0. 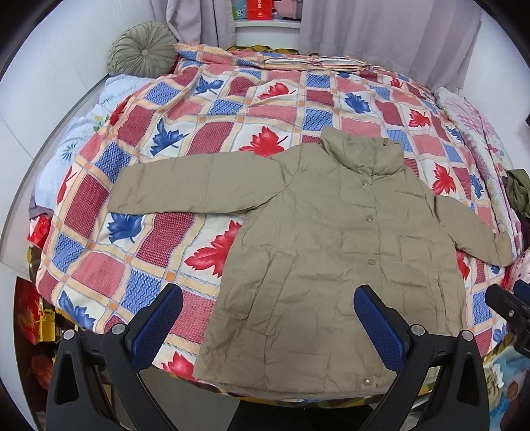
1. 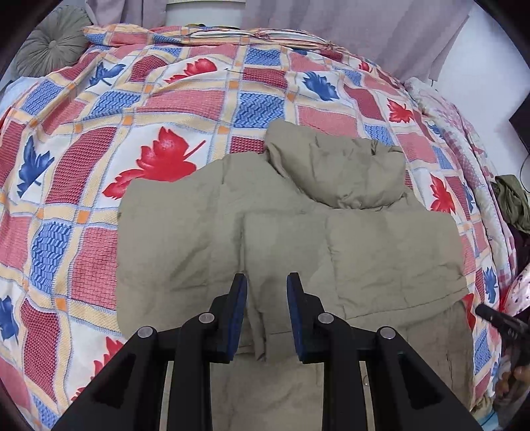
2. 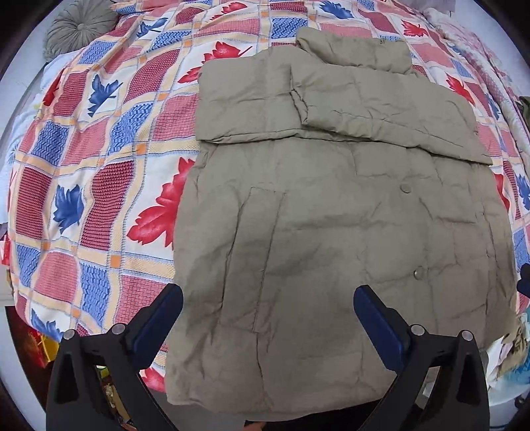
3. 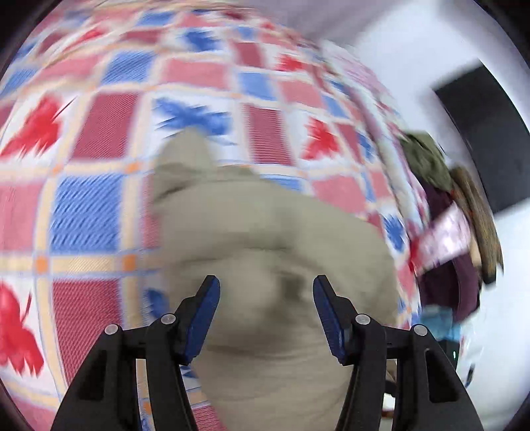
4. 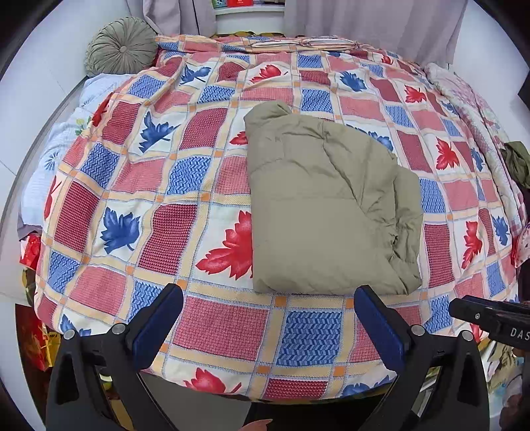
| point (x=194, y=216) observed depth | 0.38 m |
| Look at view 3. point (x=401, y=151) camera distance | 0.59 m |
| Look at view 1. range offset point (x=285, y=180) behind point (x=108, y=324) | 0.10 m |
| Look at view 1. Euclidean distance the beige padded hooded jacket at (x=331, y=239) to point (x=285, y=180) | 0.09 m |
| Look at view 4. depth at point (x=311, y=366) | 0.26 m |
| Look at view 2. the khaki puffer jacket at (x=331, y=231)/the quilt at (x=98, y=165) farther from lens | the quilt |
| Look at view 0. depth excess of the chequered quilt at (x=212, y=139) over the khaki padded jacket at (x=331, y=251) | 0.14 m |
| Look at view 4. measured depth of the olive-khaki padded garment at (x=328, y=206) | 0.27 m |
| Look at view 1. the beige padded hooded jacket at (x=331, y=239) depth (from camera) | 0.22 m |
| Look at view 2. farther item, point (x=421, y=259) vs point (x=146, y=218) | point (x=146, y=218) |
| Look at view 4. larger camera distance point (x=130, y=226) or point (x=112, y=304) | point (x=130, y=226) |
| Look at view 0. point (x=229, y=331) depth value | 0.30 m |
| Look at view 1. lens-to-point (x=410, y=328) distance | 0.21 m |
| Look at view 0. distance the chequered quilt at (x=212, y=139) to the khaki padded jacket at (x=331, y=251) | 0.42 m |
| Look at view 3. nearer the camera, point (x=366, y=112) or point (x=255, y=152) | point (x=255, y=152) |
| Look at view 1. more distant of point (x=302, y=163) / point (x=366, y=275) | point (x=302, y=163) |
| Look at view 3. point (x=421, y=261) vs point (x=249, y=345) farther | point (x=421, y=261) |
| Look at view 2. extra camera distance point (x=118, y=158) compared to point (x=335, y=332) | 0.08 m |
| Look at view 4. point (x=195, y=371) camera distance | 0.26 m |
